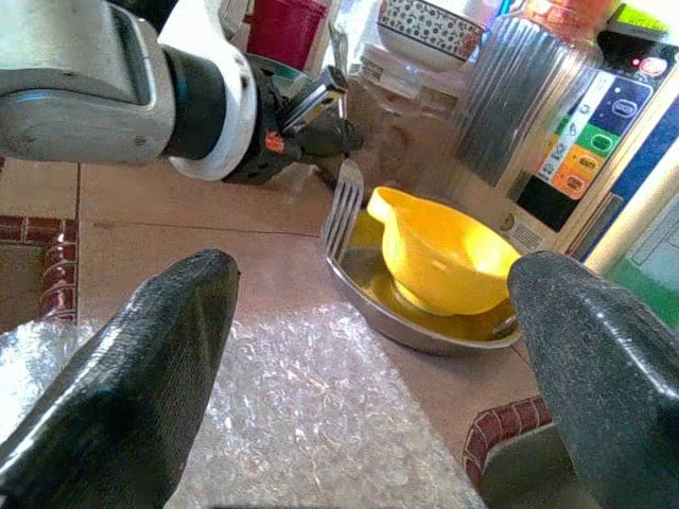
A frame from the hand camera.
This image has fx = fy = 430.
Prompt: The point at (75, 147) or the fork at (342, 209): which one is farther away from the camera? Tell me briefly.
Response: The fork at (342, 209), by depth.

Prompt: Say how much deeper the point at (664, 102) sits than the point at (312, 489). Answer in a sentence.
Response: It's 15.4 centimetres deeper.

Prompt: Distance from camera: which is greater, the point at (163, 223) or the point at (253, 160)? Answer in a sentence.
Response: The more distant is the point at (163, 223).

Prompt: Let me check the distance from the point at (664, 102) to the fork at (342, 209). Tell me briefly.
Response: roughly 25.5 centimetres

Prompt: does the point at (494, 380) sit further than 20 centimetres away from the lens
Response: yes

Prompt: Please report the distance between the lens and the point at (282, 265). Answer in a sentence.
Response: The camera is 30.9 centimetres from the point at (282, 265).

